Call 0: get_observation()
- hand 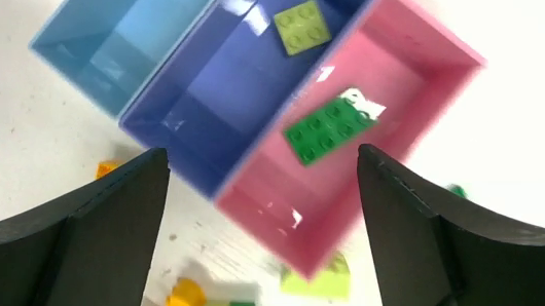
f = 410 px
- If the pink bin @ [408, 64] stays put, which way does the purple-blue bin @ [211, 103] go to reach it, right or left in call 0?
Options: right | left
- right
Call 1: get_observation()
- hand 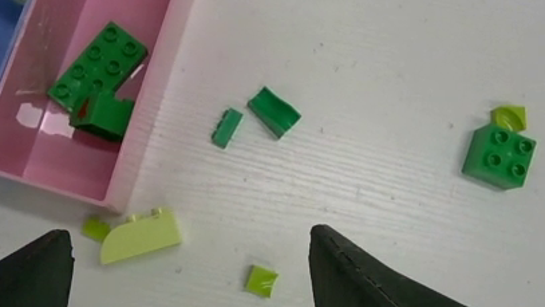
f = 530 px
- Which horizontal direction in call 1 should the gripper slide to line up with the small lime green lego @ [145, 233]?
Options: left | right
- left
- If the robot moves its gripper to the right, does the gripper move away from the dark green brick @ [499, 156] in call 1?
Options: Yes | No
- No
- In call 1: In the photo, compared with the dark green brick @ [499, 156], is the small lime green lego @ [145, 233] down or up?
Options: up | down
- down
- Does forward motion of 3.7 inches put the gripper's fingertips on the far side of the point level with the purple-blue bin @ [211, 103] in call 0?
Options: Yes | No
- No
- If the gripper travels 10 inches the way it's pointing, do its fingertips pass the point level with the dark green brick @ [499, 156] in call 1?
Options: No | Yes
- Yes
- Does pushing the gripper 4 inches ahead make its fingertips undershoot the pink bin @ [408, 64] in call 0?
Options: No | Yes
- Yes
